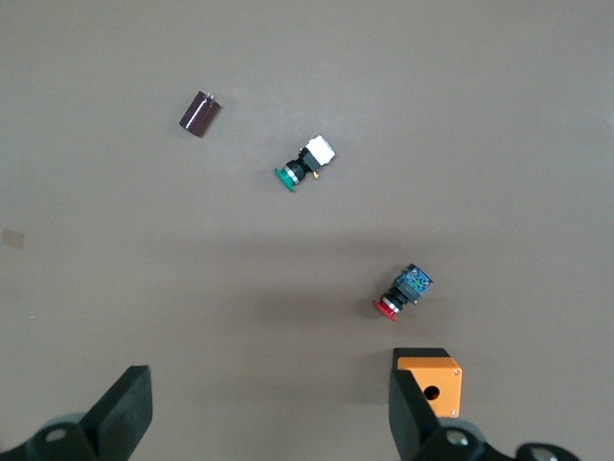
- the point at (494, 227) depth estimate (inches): 22
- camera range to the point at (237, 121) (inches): 21
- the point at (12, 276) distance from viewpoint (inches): 22
